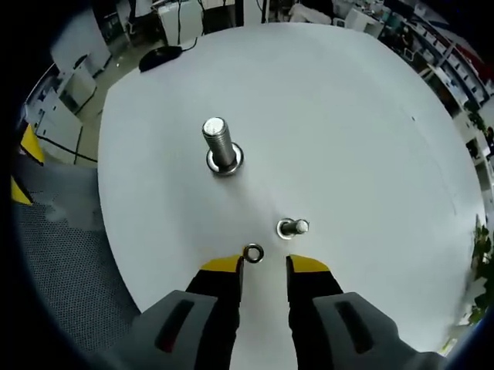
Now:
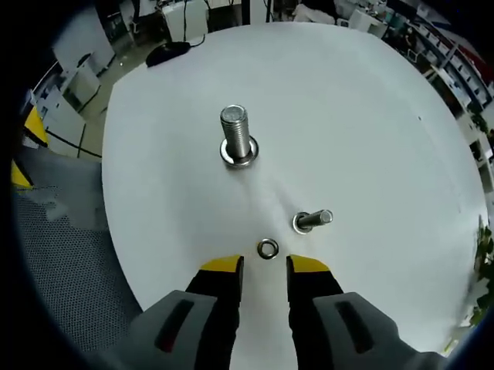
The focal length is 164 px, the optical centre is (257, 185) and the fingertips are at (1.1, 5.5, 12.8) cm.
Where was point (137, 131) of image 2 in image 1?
[130, 137]
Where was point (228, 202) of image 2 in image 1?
[217, 208]
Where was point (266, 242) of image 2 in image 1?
[252, 247]
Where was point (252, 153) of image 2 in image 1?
[237, 161]
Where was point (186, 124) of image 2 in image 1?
[176, 131]
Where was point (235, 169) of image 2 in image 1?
[221, 177]
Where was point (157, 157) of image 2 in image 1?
[149, 164]
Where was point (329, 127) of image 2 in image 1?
[317, 131]
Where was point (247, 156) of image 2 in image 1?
[232, 164]
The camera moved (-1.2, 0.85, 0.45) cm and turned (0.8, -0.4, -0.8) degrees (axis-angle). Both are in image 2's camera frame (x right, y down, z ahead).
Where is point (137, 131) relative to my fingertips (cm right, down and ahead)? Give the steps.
Match in image 1: (130, 137)
Lens distortion: too large to triangulate
Depth by eye ~ 17.9 cm
Right of the camera ~ -17.5 cm
Down from the camera ~ -7.8 cm
From the fingertips = (right, down, depth) - fingertips = (-17.5, -7.8, 17.9) - (1.1, 5.5, 12.8) = (-18.6, -13.3, 5.1) cm
If I closed now, would that point be between the fingertips? no
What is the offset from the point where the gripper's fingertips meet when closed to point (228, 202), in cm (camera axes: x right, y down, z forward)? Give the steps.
Match in image 1: (217, 208)
Lens distortion: too large to triangulate
Depth by eye ~ 15.1 cm
Right of the camera = (x - centre x) * depth / focal length = (228 - 257) * 15.1 / 164 = -2.7 cm
Down from the camera = (y - centre y) * depth / focal length = (202 - 185) * 15.1 / 164 = 1.6 cm
From the fingertips = (right, down, depth) - fingertips = (-2.7, 1.6, 15.1) - (1.1, 5.5, 12.8) = (-3.8, -3.9, 2.3) cm
If I closed now, would that point be between the fingertips? no
